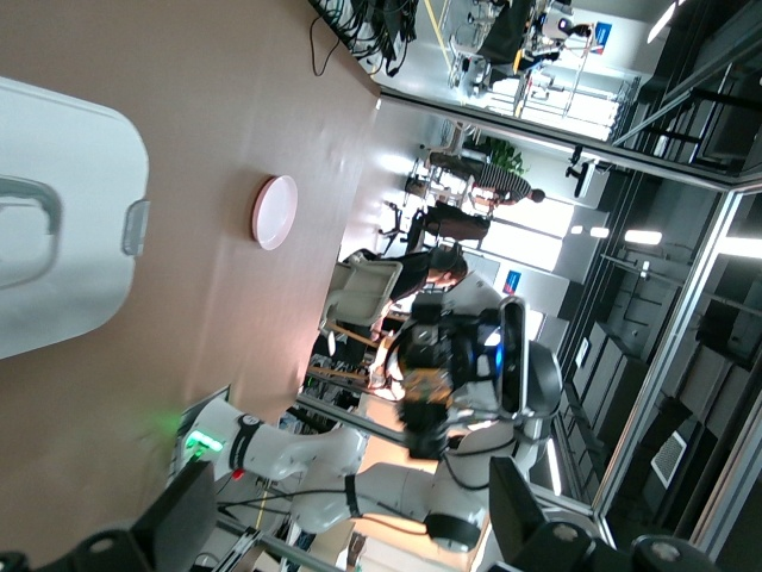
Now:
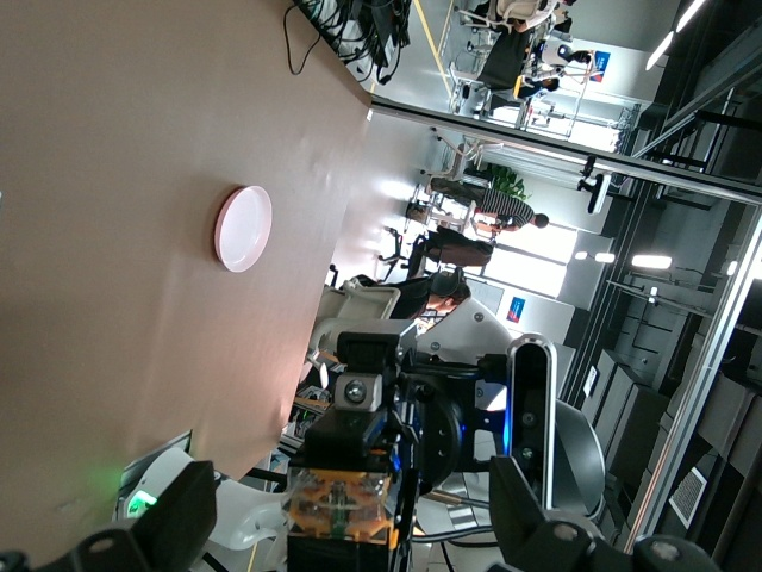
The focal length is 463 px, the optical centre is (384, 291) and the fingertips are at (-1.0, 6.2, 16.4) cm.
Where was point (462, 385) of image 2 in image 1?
[471, 328]
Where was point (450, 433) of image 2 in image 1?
[465, 357]
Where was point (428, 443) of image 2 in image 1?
[453, 364]
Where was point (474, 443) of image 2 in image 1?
[477, 365]
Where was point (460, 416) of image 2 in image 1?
[470, 347]
